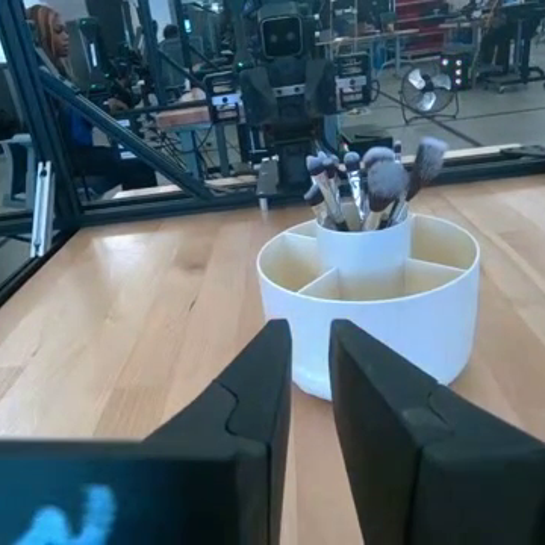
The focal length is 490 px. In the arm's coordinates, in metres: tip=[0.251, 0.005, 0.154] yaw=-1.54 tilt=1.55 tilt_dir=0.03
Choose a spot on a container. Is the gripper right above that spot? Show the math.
Container: pixel (376, 311)
Where the gripper would land: below the picture
Offset right in the picture ≈ 0.048 m
Offset up in the picture ≈ 0.160 m
Picture right, in the arm's axes = (cos(yaw), sin(yaw)) = (cos(-1.54), sin(-1.54)) = (0.031, -1.000)
Picture up, in the arm's axes = (-sin(yaw), cos(yaw)) = (1.000, 0.031)
Move = offset right × picture right + offset up × picture up = 0.048 × (0.031, -1.000) + 0.160 × (1.000, 0.031) = (0.161, -0.043) m
Target = tip + move = (0.251, 0.005) + (0.161, -0.043) = (0.412, -0.038) m
Length of the move = √(0.161² + (-0.043)²) = 0.167 m
Lined up (within 0.02 m)? 0.167 ≥ 0.02, so no
